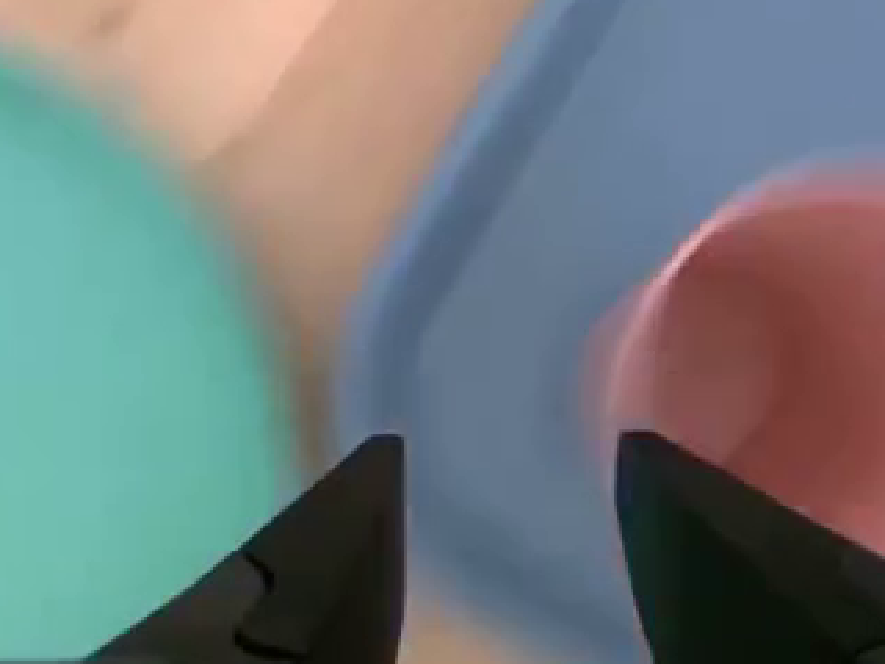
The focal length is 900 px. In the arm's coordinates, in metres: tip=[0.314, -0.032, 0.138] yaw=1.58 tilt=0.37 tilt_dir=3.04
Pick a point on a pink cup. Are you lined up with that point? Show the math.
Pink cup: at (844, 347)
Where the gripper would land: (434, 383)
Gap right in the picture ≈ 0.097 m
Gap up in the picture ≈ 0.011 m
Picture right, in the arm's axes = (cos(yaw), sin(yaw)) = (cos(1.58), sin(1.58)) = (-0.009, 1.000)
Picture up, in the arm's axes = (-sin(yaw), cos(yaw)) = (-1.000, -0.009)
Move = gap right × picture right + gap up × picture up = 0.097 × (-0.009, 1.000) + 0.011 × (-1.000, -0.009) = (-0.012, 0.097) m
New position = tip + move = (0.314, -0.032) + (-0.012, 0.097) = (0.302, 0.065) m
Distance to move = √((-0.012)² + 0.097²) = 0.098 m
Lined up (within 0.02 m)? 0.098 ≥ 0.02, so no
